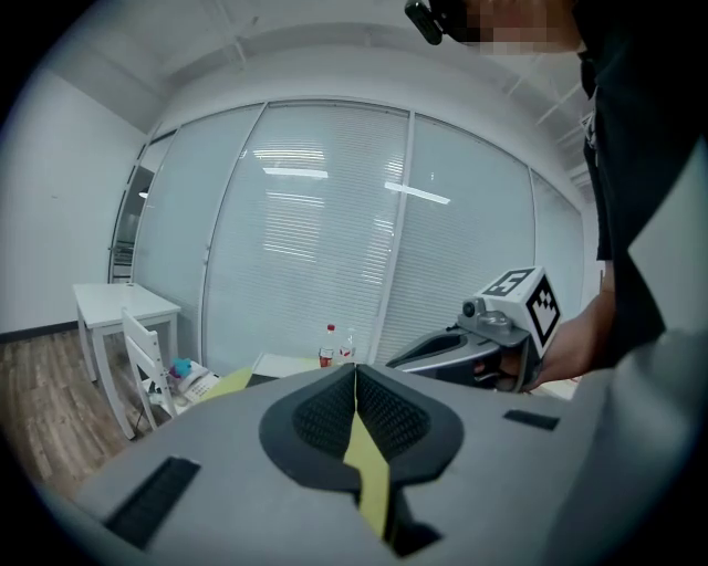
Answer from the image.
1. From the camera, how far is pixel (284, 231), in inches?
Looks like 34.5 inches.
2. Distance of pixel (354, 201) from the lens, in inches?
I'd say 34.5 inches.
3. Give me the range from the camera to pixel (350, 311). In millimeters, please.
Estimated at 888 millimeters.
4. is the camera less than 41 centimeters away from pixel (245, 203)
no
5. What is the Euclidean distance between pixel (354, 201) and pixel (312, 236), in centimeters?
It comes to 30.2 centimeters.
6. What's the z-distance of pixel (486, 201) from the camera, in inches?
34.5 inches.
